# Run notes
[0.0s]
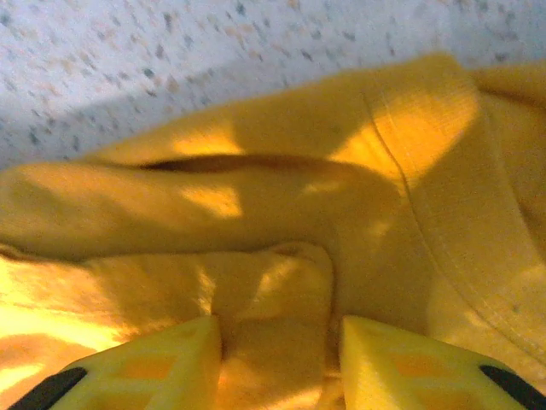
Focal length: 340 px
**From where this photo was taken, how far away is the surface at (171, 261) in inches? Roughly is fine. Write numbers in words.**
four inches

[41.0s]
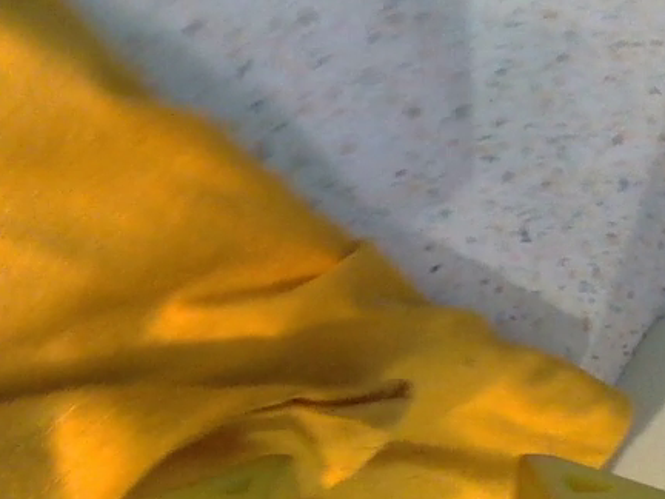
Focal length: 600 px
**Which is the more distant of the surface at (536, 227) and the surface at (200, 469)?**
the surface at (536, 227)

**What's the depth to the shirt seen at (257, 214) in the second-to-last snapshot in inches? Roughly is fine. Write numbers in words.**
four inches

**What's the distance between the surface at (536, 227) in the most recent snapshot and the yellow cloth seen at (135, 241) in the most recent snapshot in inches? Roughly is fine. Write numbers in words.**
four inches

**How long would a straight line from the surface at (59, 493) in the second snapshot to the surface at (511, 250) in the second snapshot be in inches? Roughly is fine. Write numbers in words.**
five inches

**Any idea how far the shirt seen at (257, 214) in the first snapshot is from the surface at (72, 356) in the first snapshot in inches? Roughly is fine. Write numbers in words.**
three inches

